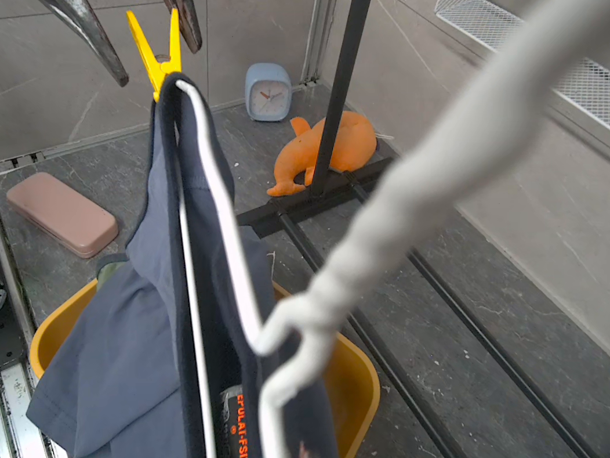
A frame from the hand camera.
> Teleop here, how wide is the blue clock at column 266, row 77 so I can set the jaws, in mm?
approximately 91mm
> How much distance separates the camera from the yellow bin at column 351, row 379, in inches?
approximately 19.1in
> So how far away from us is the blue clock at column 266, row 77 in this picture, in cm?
approximately 75.2cm
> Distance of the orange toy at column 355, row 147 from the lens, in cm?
approximately 70.5cm
